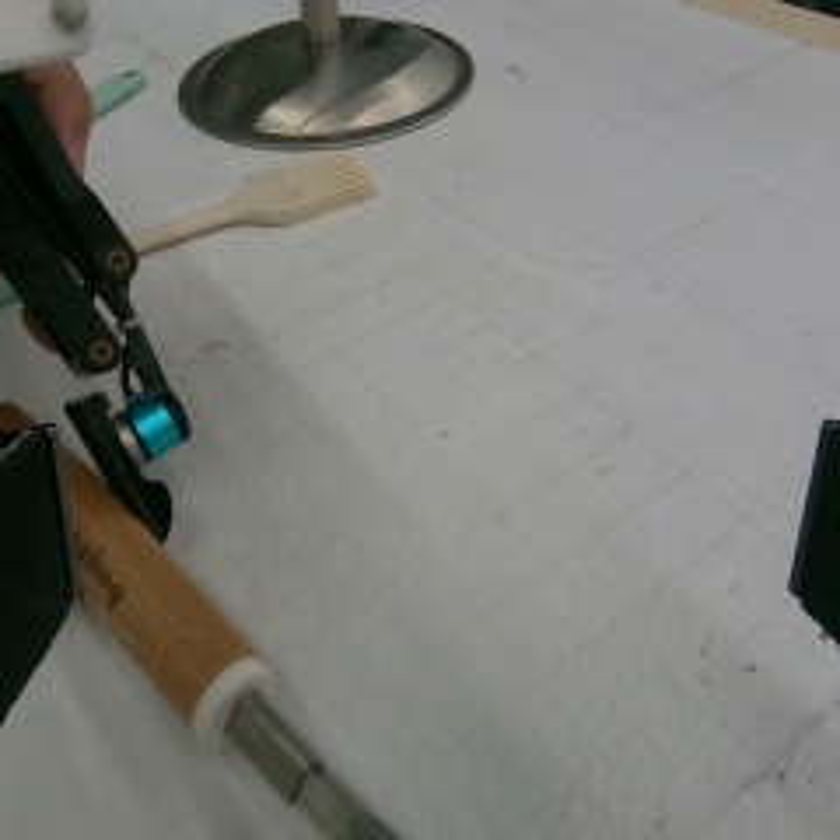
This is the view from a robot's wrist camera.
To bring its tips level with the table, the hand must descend 3 inches.
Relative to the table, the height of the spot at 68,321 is 2 inches.
